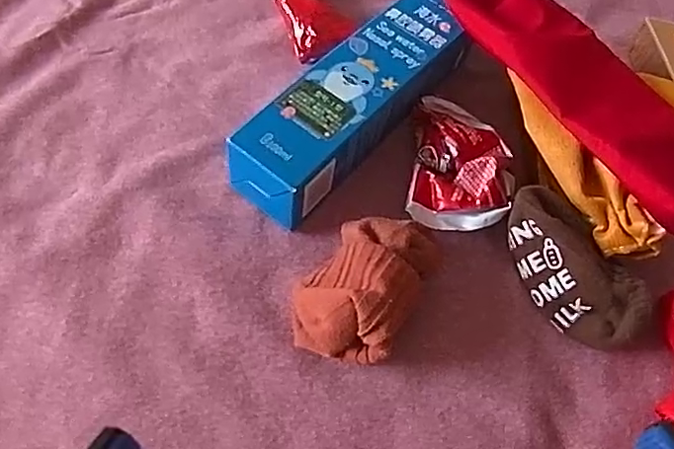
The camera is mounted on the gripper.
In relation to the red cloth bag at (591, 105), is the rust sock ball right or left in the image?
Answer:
Left.
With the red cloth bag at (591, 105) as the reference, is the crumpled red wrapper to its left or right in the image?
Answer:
Left.
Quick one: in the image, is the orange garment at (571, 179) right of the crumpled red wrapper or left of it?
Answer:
Right.
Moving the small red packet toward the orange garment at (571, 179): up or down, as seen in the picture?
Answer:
Down.
